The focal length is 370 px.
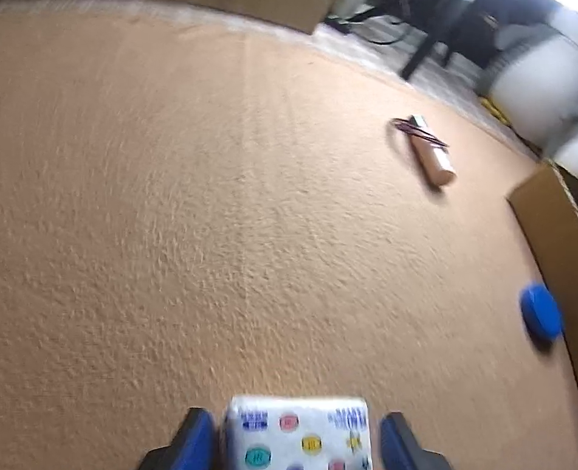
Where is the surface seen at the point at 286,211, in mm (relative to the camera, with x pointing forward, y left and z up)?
(201, 1, 12)

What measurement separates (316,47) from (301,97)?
122 millimetres

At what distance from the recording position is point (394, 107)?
331 mm

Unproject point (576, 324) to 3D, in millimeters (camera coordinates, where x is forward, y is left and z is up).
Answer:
(253, -253, -63)

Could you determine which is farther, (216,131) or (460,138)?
(460,138)

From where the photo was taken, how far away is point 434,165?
27.4 centimetres

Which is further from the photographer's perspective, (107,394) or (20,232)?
(20,232)

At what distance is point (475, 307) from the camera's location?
0.733 feet

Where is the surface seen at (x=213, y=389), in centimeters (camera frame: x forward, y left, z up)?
(13.5, 3.0, -5.9)

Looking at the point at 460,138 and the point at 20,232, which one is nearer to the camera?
the point at 20,232

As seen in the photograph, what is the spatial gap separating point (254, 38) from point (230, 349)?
281mm

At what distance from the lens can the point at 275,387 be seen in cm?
14.5

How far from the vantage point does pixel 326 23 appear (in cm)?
41.0

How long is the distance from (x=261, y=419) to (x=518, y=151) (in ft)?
1.726

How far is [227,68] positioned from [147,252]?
6.76 inches

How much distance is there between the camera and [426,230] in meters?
0.243

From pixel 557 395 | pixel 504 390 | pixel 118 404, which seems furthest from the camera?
pixel 557 395

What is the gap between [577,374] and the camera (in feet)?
0.795

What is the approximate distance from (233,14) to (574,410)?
479 mm

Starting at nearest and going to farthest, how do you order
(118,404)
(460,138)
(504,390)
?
(118,404), (504,390), (460,138)

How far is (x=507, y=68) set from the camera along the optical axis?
1.512ft

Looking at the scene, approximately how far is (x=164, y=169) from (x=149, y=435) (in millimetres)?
128

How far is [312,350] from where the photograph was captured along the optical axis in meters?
0.161
